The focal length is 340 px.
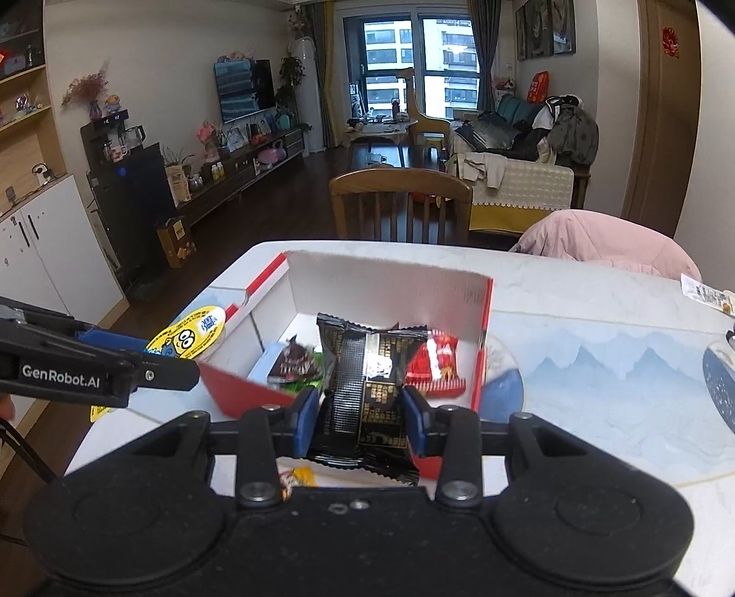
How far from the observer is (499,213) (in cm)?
188.6

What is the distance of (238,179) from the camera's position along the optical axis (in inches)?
117.81

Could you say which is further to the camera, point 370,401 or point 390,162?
point 390,162

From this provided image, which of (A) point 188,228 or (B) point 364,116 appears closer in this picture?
(A) point 188,228

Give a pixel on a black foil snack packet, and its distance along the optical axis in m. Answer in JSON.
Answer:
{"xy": [364, 391], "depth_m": 0.131}

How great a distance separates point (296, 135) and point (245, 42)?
4.857ft

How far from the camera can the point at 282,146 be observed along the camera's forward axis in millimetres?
3779

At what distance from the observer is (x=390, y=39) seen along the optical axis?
376.0cm

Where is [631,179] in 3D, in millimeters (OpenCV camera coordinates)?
(1733, -857, 1552)

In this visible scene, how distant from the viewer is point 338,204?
1067 mm

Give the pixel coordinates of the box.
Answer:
(478,353)

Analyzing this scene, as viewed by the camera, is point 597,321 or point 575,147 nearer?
point 597,321

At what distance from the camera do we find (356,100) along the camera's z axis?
433.8 centimetres

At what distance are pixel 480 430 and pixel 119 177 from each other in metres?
2.42

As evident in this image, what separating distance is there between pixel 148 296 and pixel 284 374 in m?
2.08

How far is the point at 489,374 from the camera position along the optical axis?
40.4cm

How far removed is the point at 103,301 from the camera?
1.72 meters

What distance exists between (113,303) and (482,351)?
2.29m

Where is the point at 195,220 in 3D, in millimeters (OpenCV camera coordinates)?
(-1340, -752, 2488)
